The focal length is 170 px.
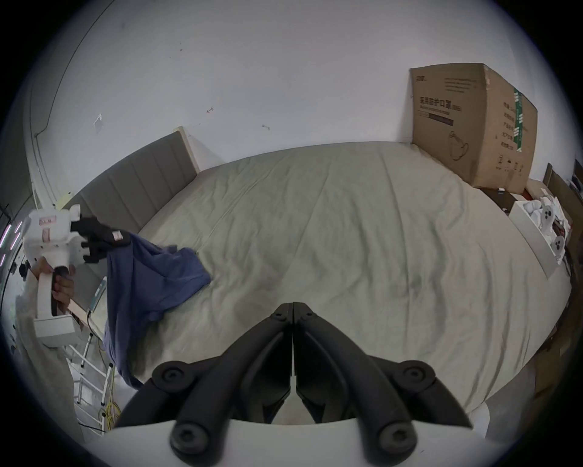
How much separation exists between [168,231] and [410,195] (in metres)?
0.82

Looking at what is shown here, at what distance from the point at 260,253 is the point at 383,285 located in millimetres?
249

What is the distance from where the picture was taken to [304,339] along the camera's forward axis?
77 millimetres

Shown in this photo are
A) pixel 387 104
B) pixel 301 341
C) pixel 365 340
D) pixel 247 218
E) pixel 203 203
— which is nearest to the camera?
pixel 301 341

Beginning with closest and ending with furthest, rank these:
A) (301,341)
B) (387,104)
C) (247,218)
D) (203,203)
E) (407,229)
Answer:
(301,341), (407,229), (247,218), (203,203), (387,104)

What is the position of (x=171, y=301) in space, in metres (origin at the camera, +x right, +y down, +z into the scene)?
(-0.252, 0.142, 0.287)

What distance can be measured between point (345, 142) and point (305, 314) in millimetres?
1049

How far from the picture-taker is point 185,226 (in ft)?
1.75

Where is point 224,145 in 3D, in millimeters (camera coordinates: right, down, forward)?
(-456, -601, 1015)

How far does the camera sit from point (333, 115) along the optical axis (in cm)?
83.5

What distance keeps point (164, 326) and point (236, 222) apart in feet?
1.07

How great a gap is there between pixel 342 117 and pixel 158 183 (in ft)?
3.71

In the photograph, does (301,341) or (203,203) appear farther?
(203,203)

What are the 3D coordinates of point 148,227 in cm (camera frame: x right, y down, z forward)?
(-67.1, -2.8, 62.7)

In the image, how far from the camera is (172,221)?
1.938ft

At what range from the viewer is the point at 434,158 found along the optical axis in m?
0.60

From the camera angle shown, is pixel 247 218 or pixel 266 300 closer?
pixel 266 300

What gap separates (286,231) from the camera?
1.308 ft

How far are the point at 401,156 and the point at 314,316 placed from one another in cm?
84.7

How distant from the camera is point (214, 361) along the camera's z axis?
0.05m

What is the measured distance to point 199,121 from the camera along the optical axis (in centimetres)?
89.5

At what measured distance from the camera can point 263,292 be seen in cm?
29.2

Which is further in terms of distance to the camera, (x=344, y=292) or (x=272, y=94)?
(x=272, y=94)
